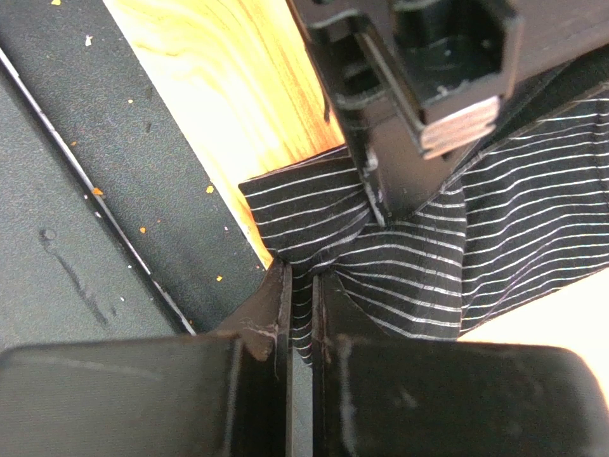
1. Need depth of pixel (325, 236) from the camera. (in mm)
132 millimetres
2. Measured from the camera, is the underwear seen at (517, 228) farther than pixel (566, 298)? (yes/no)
no
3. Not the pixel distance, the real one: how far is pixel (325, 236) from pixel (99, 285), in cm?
7.9 centimetres
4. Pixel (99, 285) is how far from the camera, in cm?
14.0 centimetres
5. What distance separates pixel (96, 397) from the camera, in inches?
1.3 inches
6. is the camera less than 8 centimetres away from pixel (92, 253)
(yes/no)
no
